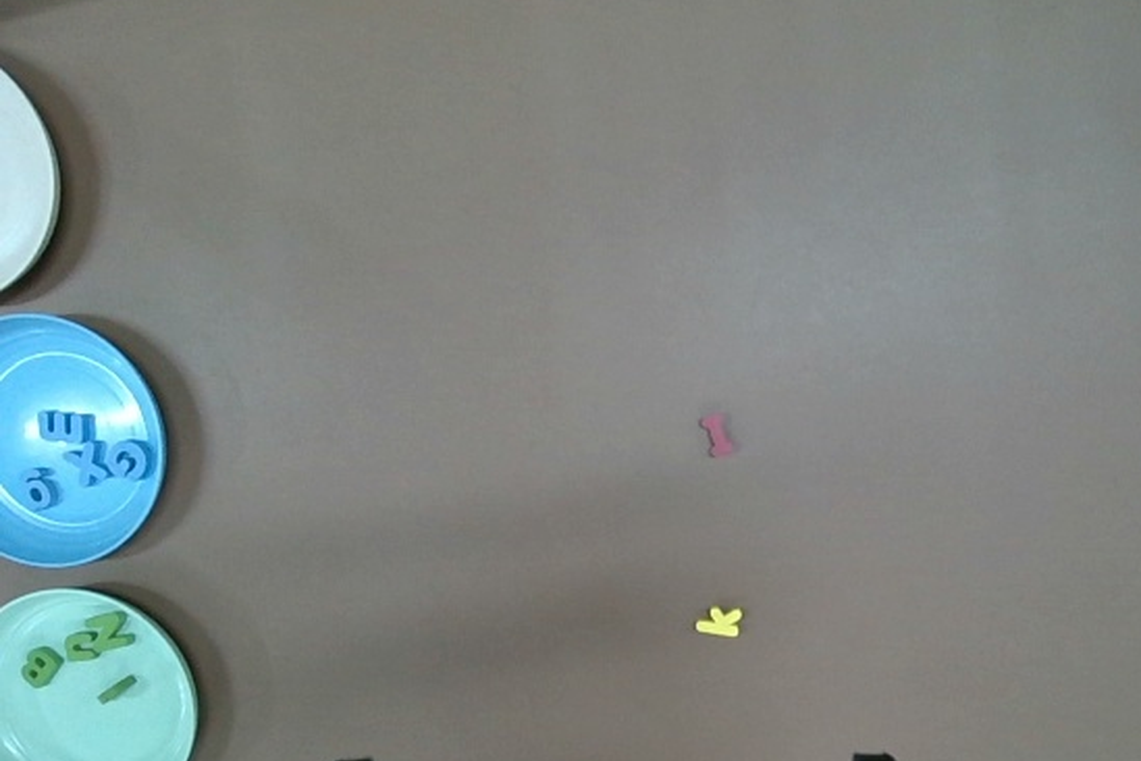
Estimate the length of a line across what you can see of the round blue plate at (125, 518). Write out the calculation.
True size ≈ 18.8 cm
Edges: (83, 325), (83, 564)
Size in pixels = 564 - 325 = 239 px
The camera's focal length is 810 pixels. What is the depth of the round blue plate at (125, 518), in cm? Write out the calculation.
Depth = focal length · true size / size in pixels = 810 · 18.8 / 239 = 63.7 cm
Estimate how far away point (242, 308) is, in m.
0.63
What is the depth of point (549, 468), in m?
0.63
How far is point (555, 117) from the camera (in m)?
0.59
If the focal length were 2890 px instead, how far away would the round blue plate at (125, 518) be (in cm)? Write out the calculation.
Depth = focal length · true size / size in pixels = 2890 · 18.8 / 239 = 227.3 cm
